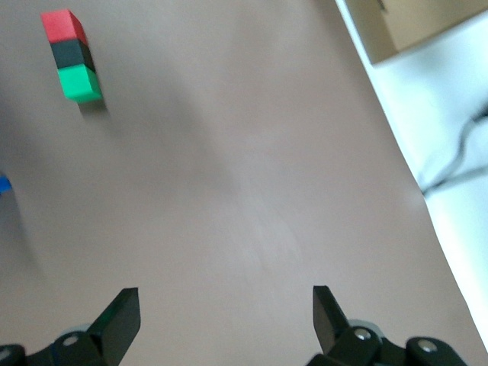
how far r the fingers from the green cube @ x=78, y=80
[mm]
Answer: 347
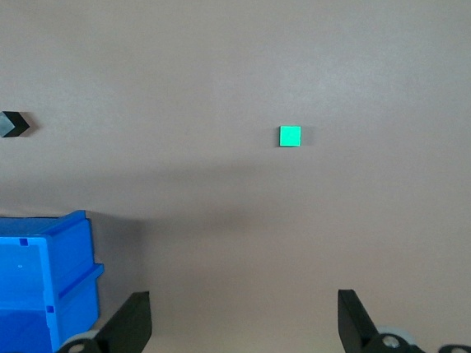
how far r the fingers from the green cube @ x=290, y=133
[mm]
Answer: 423
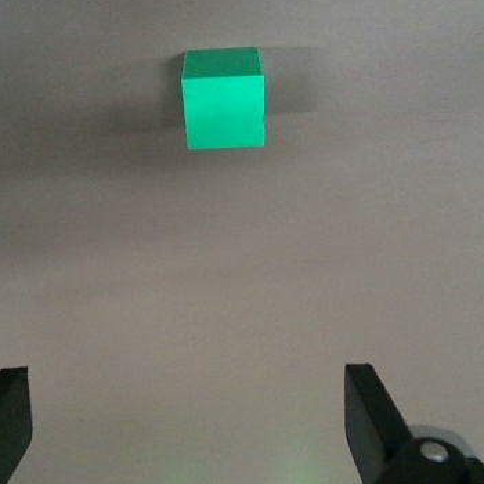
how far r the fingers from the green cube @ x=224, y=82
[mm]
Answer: 120
